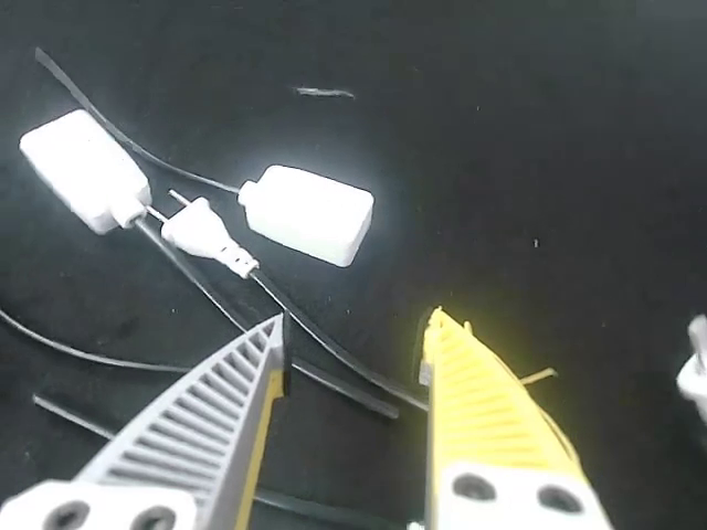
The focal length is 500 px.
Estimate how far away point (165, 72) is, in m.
0.27
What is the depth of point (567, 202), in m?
0.25
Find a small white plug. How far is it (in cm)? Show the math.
Location: (194, 229)
Edge pixels: (185, 252), (222, 222)
Span in the image = sqrt((222 - 185)**2 + (252 - 222)**2) = 48 px
Physical span ~ 1.9 cm
Distance = focal length * physical span / span in the image = 500 * 1.9 / 48 = 19.8 cm
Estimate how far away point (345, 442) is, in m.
0.18
